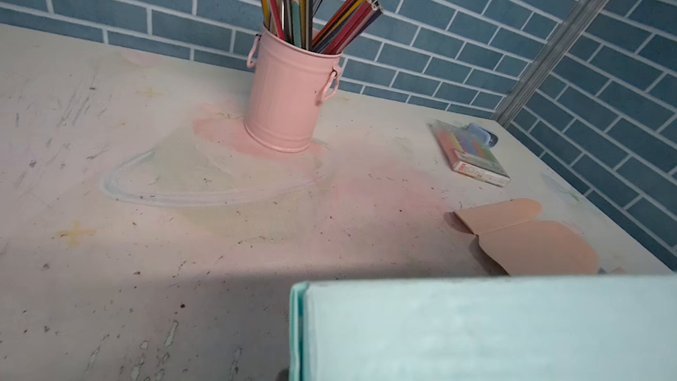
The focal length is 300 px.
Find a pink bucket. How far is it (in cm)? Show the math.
Pixel: (296, 75)
Opposite edges: (267, 146), (300, 49)
Apparent size = √((300 − 267)² + (146 − 49)²) = 102 px
Physical size ≈ 11.5 cm
Depth = focal length × physical size ÷ apparent size = 300 × 11.5 ÷ 102 = 33.8 cm
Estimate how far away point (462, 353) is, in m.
0.06
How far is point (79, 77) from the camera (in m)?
0.36
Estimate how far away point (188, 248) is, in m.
0.25
